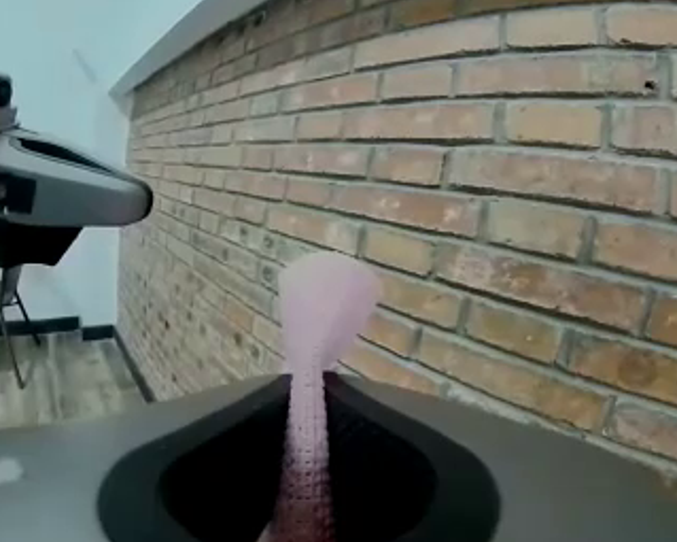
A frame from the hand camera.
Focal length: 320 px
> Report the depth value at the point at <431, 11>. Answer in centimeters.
35.5 centimeters.
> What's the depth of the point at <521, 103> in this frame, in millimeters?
310 millimeters.
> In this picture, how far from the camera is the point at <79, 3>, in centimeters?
104.1 centimeters.
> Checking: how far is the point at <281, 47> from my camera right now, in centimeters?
56.6 centimeters.
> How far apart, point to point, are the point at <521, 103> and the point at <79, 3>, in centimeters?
217.8 centimeters.
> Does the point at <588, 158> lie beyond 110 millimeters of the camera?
Yes.
